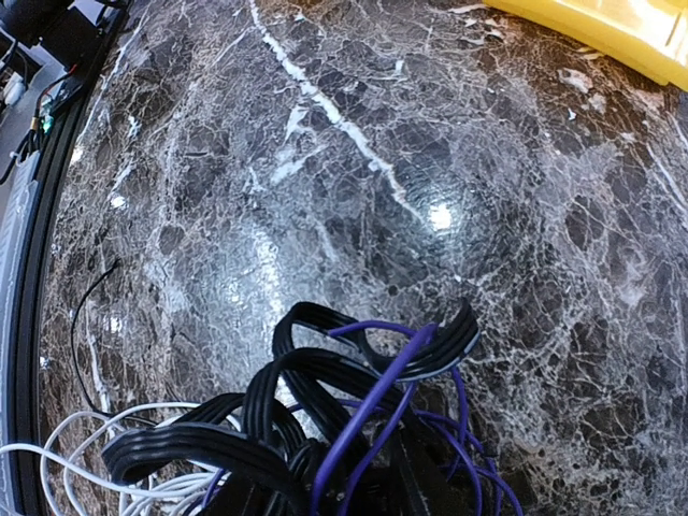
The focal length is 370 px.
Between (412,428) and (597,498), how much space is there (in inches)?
2.60

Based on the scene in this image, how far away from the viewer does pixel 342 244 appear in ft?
0.44

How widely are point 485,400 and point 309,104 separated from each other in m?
0.14

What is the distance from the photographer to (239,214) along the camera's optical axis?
15.5 cm

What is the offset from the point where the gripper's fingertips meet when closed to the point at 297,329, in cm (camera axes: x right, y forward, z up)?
(-1.3, 3.4, 2.7)

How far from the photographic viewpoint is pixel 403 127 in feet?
0.47

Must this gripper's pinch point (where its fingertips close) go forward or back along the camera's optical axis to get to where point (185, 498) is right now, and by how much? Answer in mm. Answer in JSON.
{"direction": "forward", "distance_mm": 24}

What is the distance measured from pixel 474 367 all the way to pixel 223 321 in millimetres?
94

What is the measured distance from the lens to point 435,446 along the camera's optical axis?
0.09m

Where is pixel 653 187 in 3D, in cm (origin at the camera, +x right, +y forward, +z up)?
(11.7, 9.8, 2.6)

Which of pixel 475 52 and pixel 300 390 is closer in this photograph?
pixel 300 390

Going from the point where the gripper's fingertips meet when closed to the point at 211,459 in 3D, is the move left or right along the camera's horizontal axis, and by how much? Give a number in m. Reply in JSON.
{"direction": "left", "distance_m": 0.024}

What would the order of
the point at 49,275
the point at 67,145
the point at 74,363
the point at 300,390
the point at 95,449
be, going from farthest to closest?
the point at 67,145
the point at 49,275
the point at 74,363
the point at 95,449
the point at 300,390

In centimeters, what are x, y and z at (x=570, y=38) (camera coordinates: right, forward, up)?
(11.4, 13.0, 10.6)

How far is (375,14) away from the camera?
0.18 metres

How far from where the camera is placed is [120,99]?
0.25m

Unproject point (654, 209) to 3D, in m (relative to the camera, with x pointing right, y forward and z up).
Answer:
(0.114, 0.096, 0.018)

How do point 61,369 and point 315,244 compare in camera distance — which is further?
point 61,369

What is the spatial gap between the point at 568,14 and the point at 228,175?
165 mm

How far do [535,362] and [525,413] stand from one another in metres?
0.02

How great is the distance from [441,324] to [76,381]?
186mm

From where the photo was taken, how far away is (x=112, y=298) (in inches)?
6.63

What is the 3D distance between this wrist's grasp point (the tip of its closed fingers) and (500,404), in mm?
50

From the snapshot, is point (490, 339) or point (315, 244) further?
point (315, 244)

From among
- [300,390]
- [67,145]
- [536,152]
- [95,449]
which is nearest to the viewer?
[300,390]

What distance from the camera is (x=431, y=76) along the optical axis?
147mm

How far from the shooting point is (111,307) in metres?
0.17
